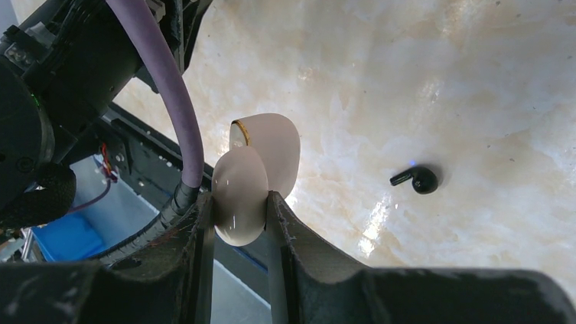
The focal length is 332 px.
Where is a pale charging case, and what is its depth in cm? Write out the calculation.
Location: (265, 143)
Endpoints: (227, 243), (278, 114)
Size in pixels = √((278 − 227)² + (243 − 114)²) = 139 px
Physical size ≈ 6.2 cm
Depth = focal length × physical size ÷ size in pixels = 332 × 6.2 ÷ 139 = 14.8 cm
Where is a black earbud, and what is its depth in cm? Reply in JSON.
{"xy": [421, 179], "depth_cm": 21.0}
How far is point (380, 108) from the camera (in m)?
0.217
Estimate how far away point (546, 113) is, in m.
0.161
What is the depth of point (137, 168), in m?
0.518
